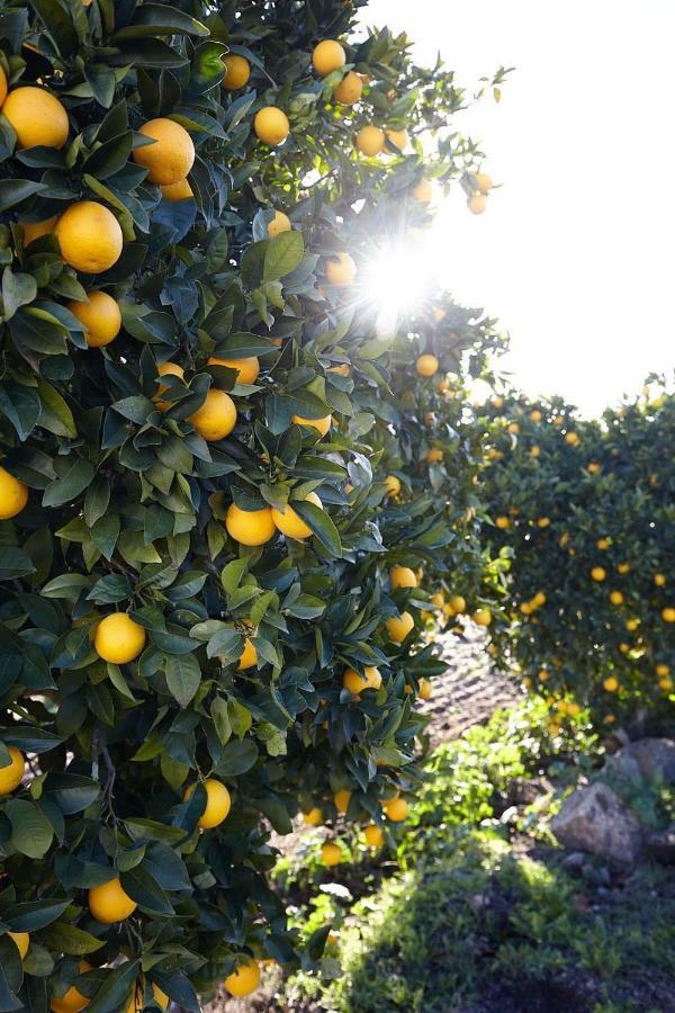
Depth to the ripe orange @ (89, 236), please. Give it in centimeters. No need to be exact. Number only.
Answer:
105
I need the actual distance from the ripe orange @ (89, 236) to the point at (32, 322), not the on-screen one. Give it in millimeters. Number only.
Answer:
109
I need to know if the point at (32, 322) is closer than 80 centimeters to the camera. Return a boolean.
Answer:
False
